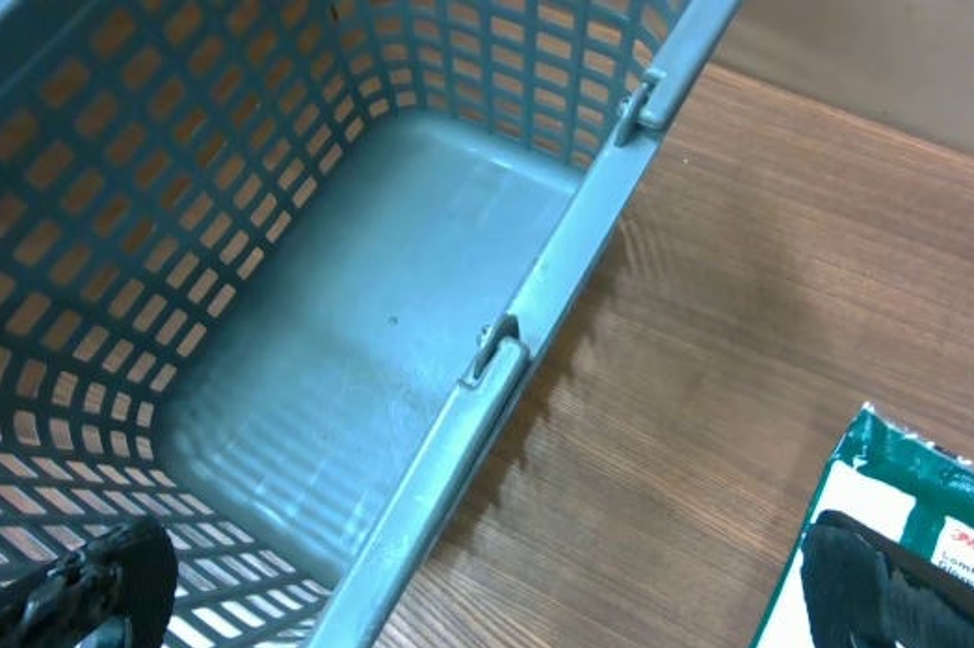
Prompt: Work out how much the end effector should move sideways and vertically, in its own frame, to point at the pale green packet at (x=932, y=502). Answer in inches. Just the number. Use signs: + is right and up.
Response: +11.8, -8.2

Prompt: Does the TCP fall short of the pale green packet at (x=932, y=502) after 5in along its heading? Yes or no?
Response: Yes.

